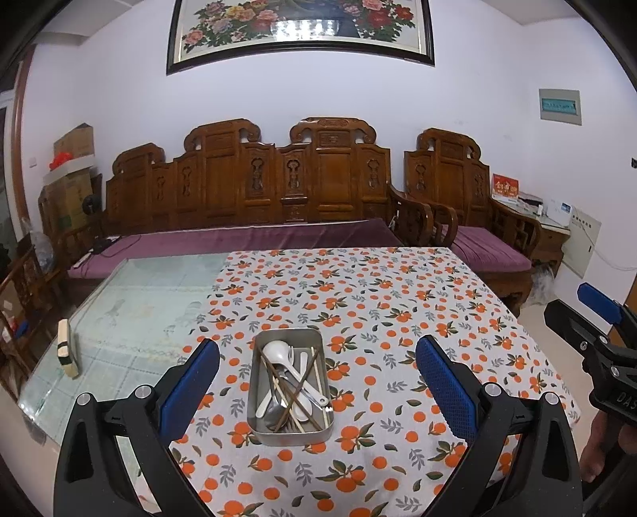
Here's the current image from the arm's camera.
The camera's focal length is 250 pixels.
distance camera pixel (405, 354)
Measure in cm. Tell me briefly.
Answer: Close to 45.1 cm.
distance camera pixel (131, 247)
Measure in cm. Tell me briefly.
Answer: Close to 120.2 cm.
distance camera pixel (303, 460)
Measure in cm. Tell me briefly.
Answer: Close to 27.4 cm.
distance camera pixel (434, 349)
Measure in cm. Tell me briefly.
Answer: Close to 9.6 cm.
